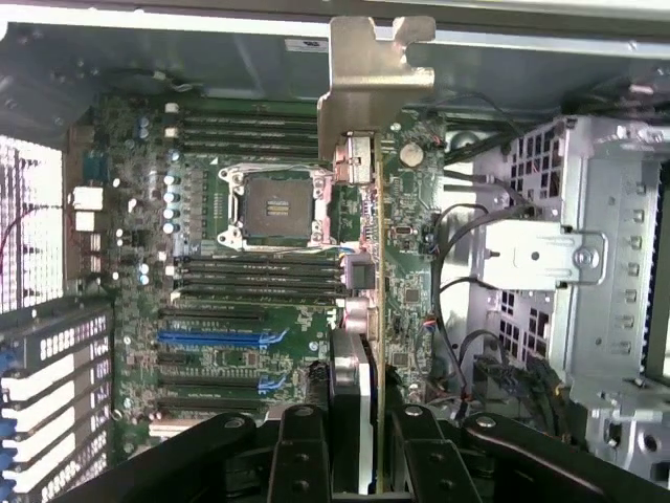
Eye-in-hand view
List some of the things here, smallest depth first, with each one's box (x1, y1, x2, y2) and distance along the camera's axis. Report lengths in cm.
1. black RAM slot: [180, 128, 317, 147]; 34.7 cm
2. black cable: [443, 170, 528, 204]; 34.9 cm
3. black RAM slot: [182, 111, 317, 132]; 35.0 cm
4. black RAM slot: [181, 139, 318, 158]; 35.0 cm
5. black cable: [459, 329, 510, 367]; 35.4 cm
6. black cable: [431, 205, 528, 394]; 35.5 cm
7. green computer motherboard: [94, 95, 444, 460]; 35.6 cm
8. black RAM slot: [180, 274, 341, 290]; 35.7 cm
9. black RAM slot: [175, 254, 336, 269]; 35.8 cm
10. black RAM slot: [180, 285, 341, 300]; 35.8 cm
11. blue PCIe slot: [157, 328, 289, 349]; 35.9 cm
12. black RAM slot: [179, 290, 337, 307]; 35.9 cm
13. black RAM slot: [159, 306, 266, 322]; 35.9 cm
14. black RAM slot: [178, 264, 341, 280]; 36.0 cm
15. black RAM slot: [158, 375, 259, 390]; 36.4 cm
16. black RAM slot: [156, 397, 262, 413]; 36.4 cm

